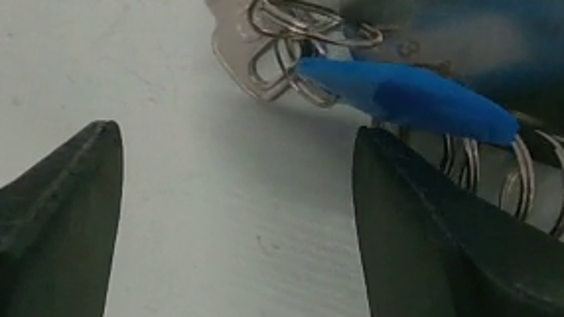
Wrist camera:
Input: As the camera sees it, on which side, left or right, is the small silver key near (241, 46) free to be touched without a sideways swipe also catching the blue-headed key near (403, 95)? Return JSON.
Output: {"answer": "left"}
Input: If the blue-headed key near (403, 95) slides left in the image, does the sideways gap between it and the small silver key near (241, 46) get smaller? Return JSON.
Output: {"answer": "yes"}
